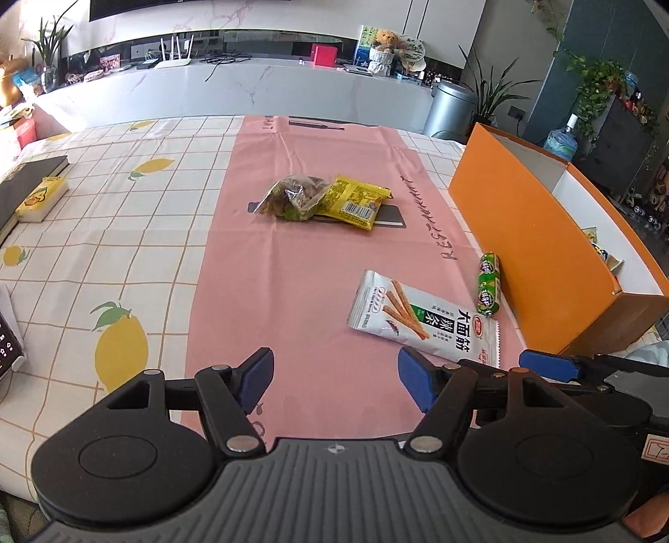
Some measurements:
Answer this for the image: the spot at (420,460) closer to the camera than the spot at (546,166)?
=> yes
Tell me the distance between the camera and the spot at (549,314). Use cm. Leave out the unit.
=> 23.8
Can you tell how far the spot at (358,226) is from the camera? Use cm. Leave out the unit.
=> 33.0
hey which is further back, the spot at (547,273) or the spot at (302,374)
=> spot at (547,273)
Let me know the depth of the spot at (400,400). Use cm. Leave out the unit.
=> 20.7
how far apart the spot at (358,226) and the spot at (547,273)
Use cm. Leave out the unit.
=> 20.1
